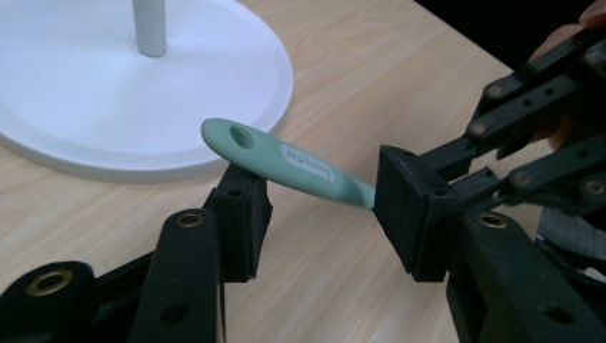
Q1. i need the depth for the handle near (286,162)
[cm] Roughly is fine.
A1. Roughly 10 cm

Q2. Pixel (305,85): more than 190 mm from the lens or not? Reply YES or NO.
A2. YES

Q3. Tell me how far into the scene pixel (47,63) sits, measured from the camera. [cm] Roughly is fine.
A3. Roughly 19 cm

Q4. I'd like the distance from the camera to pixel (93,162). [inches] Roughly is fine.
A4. Roughly 6 in

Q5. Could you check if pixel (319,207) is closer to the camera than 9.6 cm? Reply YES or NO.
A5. NO

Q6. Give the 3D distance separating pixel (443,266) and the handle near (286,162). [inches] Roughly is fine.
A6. Roughly 2 in

